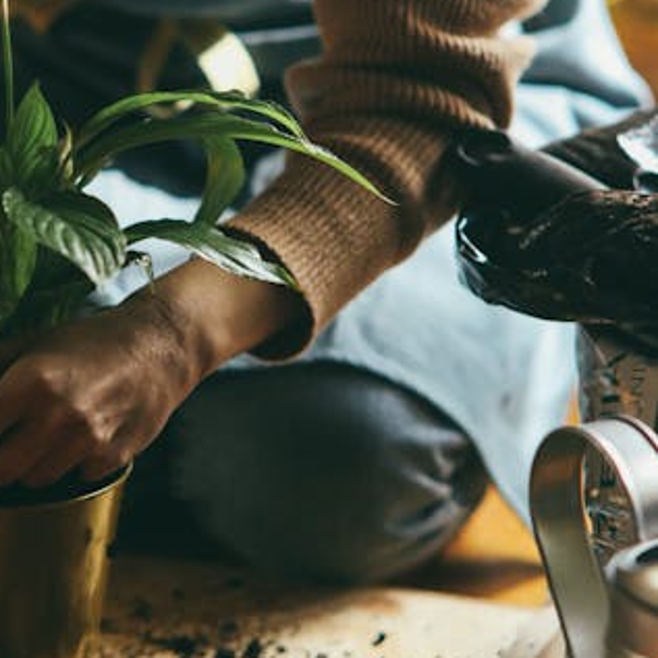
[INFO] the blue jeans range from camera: 181 centimetres
